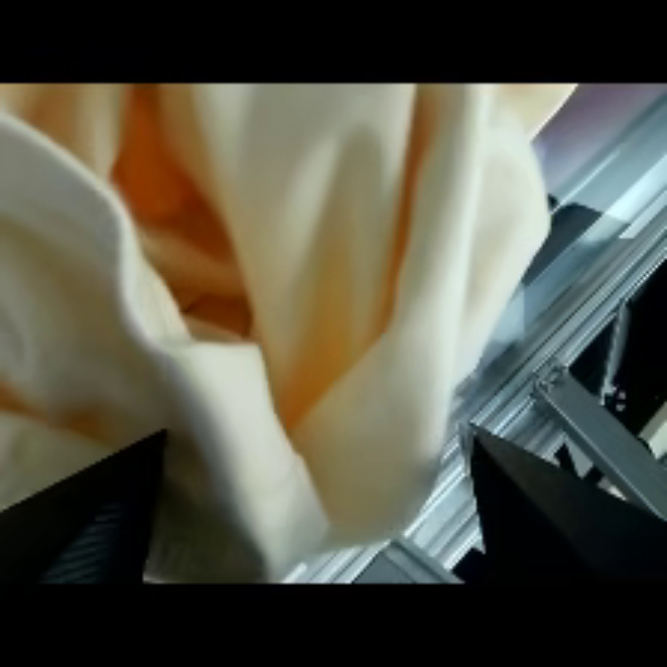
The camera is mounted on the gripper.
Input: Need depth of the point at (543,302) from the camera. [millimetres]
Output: 515 mm
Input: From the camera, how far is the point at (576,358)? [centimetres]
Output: 56.5 cm
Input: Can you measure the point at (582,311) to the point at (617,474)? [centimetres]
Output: 14.6 cm
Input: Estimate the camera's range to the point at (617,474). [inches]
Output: 18.6 in
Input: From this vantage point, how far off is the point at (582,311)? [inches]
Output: 22.2 in
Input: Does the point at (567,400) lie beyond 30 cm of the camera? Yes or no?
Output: Yes
